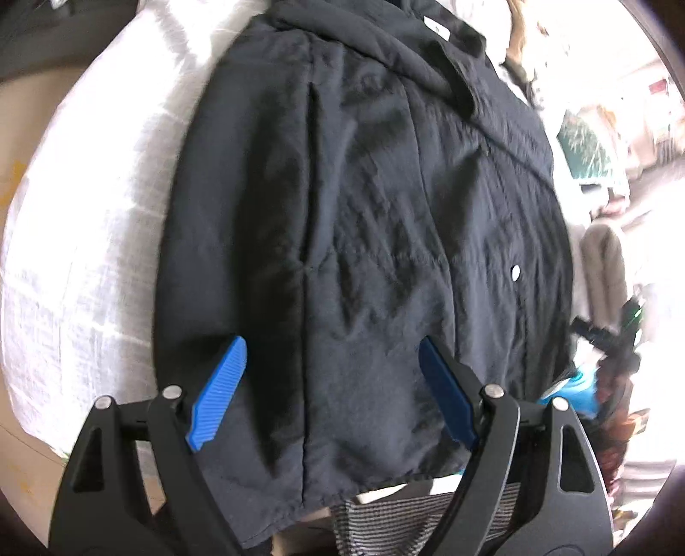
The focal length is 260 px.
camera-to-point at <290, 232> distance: 13.5 cm
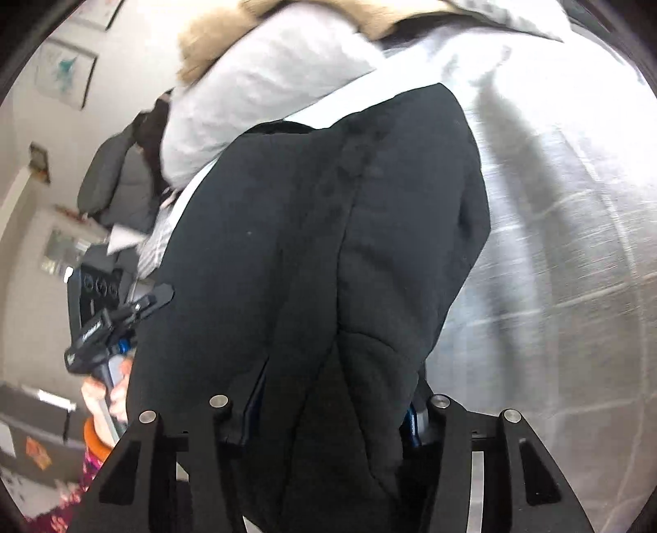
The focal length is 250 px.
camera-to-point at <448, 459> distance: 4.7 cm
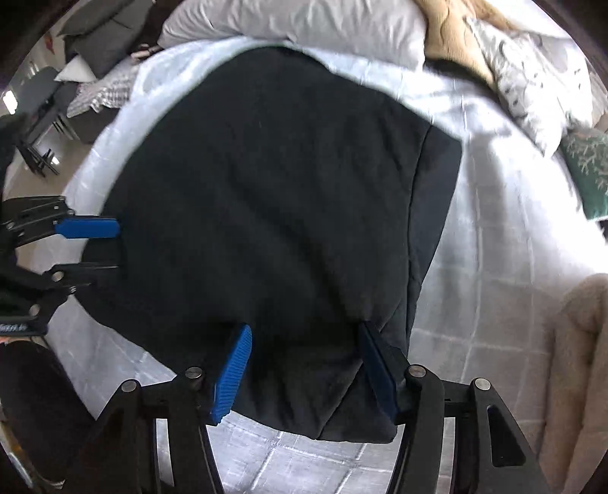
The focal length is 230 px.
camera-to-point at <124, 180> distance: 15.9 cm
